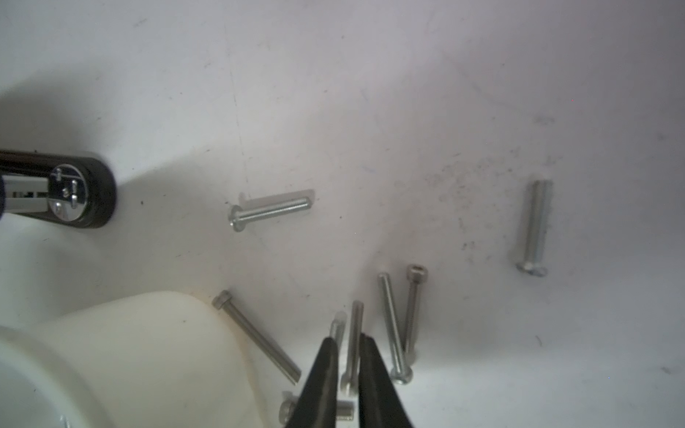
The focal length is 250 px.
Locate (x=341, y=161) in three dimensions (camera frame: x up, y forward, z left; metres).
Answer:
(0.022, 0.107, 0.000)

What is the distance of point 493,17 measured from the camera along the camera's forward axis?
0.091 meters

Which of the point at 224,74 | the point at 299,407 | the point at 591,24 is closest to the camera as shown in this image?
the point at 299,407

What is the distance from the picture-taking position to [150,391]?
0.074 meters

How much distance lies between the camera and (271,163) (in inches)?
4.48

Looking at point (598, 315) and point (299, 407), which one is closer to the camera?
point (299, 407)

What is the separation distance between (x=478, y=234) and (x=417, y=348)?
5.2 centimetres

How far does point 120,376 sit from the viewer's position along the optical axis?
7.0cm

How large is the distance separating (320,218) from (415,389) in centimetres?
8.1

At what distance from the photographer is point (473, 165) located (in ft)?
0.317

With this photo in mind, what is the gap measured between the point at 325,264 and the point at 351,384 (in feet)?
0.174

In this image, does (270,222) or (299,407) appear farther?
(270,222)

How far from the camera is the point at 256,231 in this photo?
0.118 m

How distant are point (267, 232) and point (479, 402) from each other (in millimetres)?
115

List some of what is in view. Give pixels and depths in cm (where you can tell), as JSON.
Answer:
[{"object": "black stapler", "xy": [65, 194], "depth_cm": 12.8}, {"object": "screw", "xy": [354, 335]}]

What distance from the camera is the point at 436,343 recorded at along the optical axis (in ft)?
0.346

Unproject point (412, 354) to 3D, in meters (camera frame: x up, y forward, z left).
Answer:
(-0.056, 0.107, -0.030)

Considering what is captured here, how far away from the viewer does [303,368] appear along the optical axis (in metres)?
0.119
